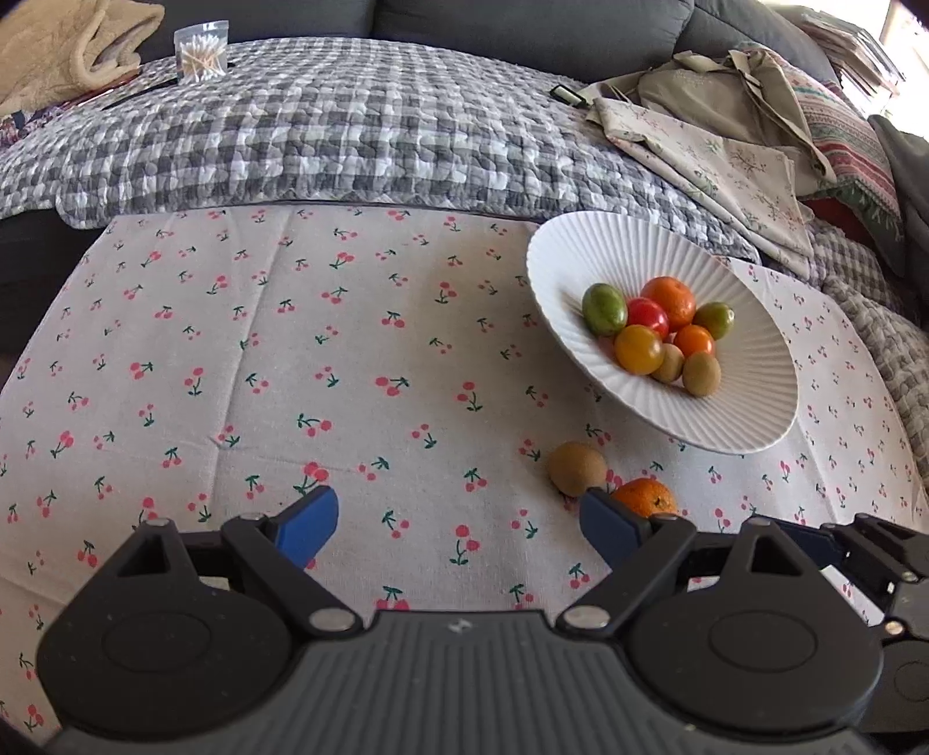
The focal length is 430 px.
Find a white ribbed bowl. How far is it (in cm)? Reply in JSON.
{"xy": [579, 250], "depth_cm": 29.4}
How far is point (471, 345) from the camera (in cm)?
25.7
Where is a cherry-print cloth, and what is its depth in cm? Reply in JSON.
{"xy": [220, 363], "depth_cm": 22.0}
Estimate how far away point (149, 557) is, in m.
0.07
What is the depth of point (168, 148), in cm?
27.7
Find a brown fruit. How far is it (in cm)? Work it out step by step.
Pixel: (575, 467)
Endpoints: (551, 479), (601, 455)
Size in pixels = sqrt((601 - 551)^2 + (479 - 455)^2) = 55 px
Real size ≈ 2.7 cm
Depth = focal length * real size / size in pixels = 430 * 2.7 / 55 = 21.1 cm
